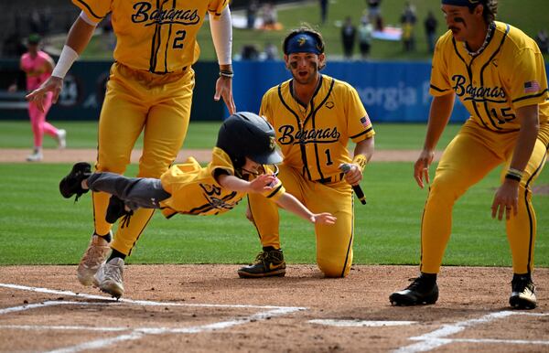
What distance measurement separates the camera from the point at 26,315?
1150cm

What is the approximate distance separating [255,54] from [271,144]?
5811cm

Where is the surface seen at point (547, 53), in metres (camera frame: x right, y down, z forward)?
(9.40, -4.24, 67.87)

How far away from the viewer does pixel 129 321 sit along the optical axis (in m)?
11.1

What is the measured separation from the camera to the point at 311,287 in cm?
1415

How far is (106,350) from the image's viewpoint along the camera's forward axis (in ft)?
31.1

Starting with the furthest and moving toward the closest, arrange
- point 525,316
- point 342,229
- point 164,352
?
point 342,229
point 525,316
point 164,352

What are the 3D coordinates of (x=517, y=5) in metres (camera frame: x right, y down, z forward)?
(7.67, -5.42, 62.25)

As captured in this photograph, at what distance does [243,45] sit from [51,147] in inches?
1206

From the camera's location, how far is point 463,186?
40.8 feet

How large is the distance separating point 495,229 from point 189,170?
9697 millimetres

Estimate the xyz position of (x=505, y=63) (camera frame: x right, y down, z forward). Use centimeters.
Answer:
(142, -69, 1209)

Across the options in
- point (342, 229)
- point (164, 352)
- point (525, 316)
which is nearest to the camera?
point (164, 352)

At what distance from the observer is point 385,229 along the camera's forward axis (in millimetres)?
21344

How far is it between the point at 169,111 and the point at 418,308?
2.20 metres

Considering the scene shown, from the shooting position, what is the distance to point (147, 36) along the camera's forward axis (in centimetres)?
1312

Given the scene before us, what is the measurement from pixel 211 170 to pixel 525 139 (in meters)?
1.89

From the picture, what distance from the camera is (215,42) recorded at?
48.4ft

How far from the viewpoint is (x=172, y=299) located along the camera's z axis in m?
12.9

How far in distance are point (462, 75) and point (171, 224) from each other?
10.1m

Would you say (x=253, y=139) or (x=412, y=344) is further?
(x=253, y=139)

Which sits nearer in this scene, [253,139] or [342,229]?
[253,139]

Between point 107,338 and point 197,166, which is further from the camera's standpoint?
point 197,166
